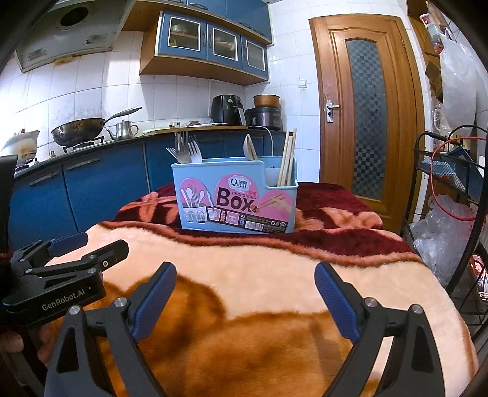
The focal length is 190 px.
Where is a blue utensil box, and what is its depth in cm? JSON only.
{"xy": [229, 194], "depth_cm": 26.5}
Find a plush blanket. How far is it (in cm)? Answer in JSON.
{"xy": [261, 273], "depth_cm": 19.2}
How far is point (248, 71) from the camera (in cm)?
123.6
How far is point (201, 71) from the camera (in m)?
1.112
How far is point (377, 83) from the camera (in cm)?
85.2
